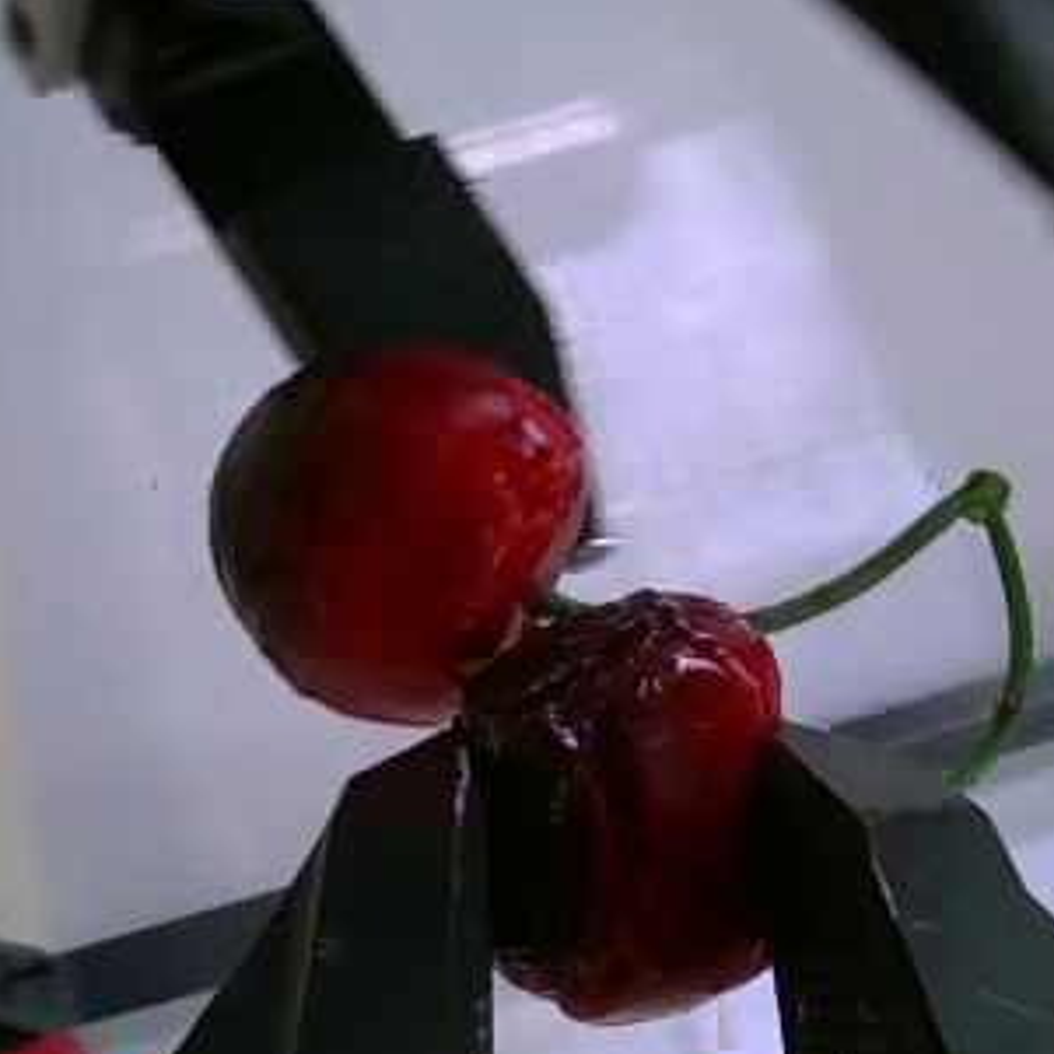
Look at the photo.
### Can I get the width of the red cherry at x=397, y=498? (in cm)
2.6 centimetres

